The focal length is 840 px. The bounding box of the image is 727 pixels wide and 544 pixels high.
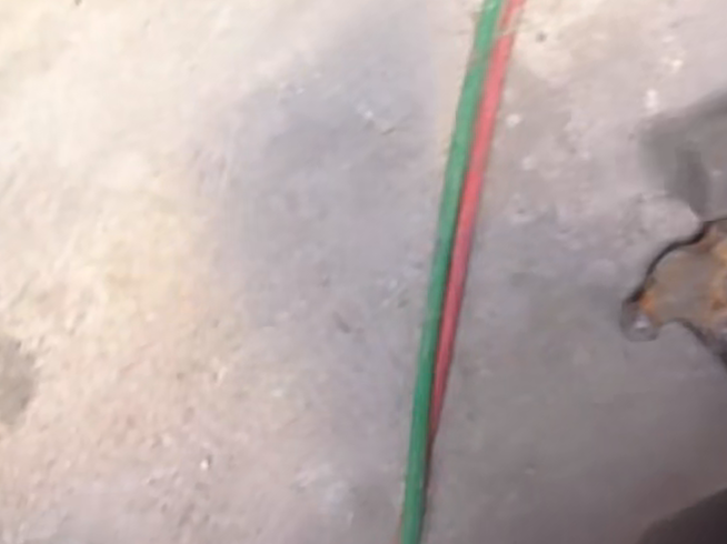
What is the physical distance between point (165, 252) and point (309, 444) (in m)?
0.170

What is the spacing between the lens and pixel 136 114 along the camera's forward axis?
613 millimetres

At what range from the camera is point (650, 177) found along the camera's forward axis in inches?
24.14

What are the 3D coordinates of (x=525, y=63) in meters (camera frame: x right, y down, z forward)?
(0.118, -0.153, 0.613)

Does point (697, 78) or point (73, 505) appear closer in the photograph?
point (73, 505)

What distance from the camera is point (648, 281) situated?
0.572 meters

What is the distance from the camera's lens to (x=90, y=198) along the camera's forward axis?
1.983ft

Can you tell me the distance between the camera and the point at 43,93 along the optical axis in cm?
61.9

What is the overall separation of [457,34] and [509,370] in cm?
25.0

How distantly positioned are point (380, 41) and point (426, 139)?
8.3 centimetres

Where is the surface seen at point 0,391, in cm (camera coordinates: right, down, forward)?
(-24.9, 8.2, 57.3)

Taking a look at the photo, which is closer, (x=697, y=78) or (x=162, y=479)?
(x=162, y=479)

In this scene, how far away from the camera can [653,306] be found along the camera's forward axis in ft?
1.831

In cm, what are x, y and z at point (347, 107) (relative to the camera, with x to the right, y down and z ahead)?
(-1.2, -12.1, 61.5)

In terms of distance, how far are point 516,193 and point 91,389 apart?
32.8cm

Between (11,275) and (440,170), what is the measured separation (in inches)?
12.37

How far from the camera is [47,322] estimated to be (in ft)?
1.908

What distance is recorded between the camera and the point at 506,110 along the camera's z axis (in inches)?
23.85

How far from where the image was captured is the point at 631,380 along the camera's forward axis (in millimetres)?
579

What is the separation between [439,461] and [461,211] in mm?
174
